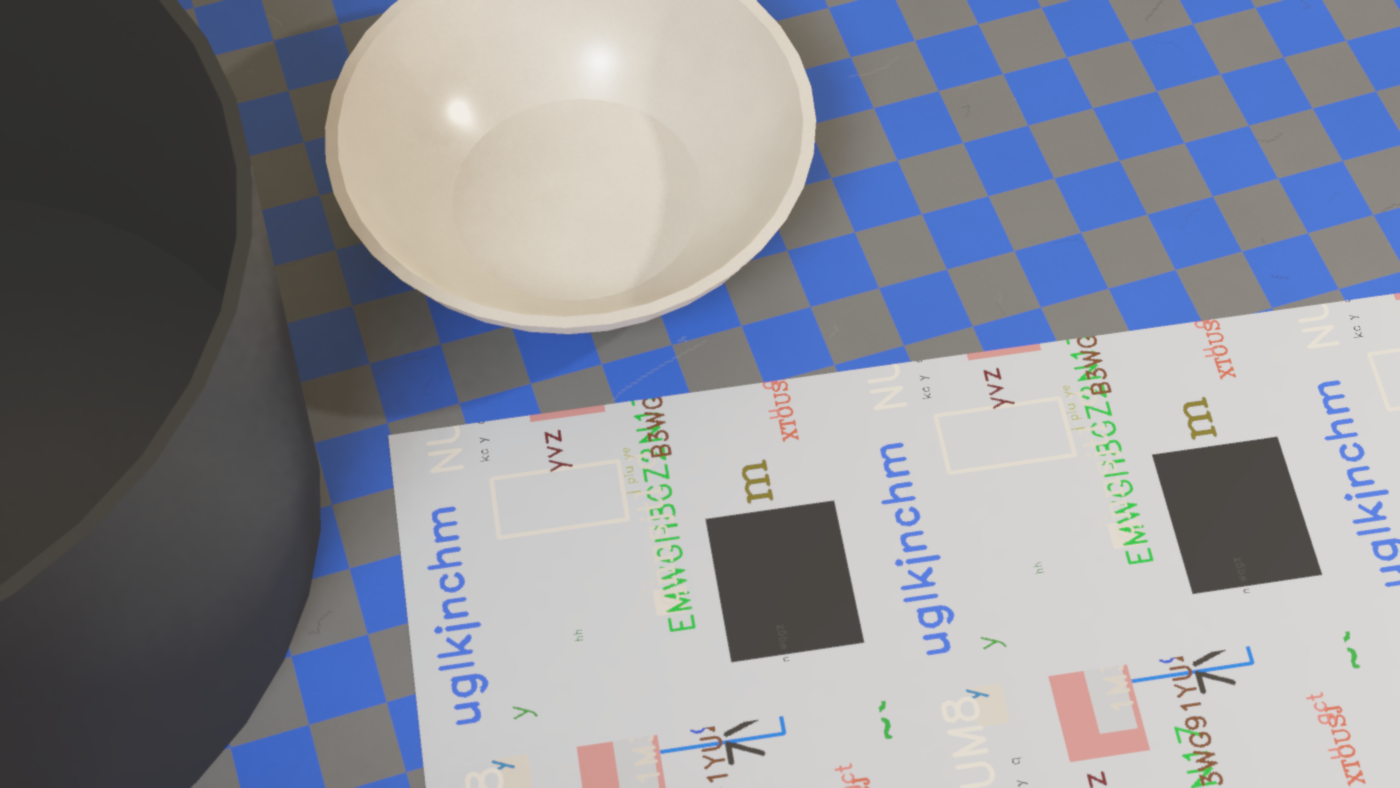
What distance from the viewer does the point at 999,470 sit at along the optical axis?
59.4cm

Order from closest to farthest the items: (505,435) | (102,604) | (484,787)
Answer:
(102,604), (484,787), (505,435)

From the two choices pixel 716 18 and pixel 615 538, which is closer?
pixel 615 538

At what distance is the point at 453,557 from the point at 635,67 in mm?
141

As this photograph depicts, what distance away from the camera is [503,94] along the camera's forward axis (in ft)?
2.12

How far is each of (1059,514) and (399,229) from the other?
0.17 m

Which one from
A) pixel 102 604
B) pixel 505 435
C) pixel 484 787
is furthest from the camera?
pixel 505 435

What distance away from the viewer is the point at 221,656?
533 mm

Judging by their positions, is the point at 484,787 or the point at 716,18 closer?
the point at 484,787

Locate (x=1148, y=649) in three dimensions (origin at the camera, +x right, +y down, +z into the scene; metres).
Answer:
(0.100, 0.057, 0.569)

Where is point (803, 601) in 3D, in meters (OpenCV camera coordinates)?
(0.023, 0.047, 0.577)

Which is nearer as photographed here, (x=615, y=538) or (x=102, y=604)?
(x=102, y=604)

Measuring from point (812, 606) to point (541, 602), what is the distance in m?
0.06

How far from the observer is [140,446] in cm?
59.7

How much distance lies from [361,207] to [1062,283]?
0.557 ft

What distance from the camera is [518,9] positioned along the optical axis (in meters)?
0.64

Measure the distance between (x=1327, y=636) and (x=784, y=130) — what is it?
17.4cm

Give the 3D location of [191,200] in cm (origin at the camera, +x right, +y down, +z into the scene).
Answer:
(-11.7, -4.5, 59.1)

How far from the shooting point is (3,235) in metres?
0.63

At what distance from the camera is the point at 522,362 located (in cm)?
61.2

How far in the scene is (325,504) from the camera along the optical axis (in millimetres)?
592

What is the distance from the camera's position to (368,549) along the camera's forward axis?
586mm

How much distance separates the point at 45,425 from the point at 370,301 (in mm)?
82
